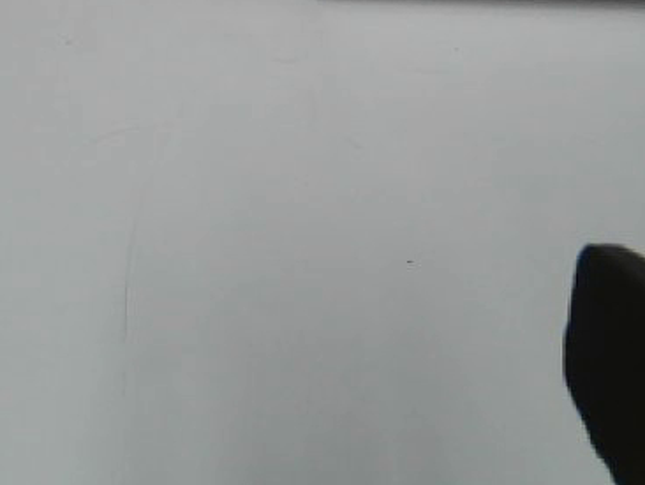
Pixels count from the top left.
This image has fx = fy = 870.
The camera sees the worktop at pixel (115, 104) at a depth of 18.4 inches.
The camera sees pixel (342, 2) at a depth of 20.9 inches.
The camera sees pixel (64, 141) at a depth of 17.7 inches.
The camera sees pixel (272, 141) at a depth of 18.3 inches.
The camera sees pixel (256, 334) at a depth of 15.9 inches.
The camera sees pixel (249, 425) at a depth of 15.0 inches.
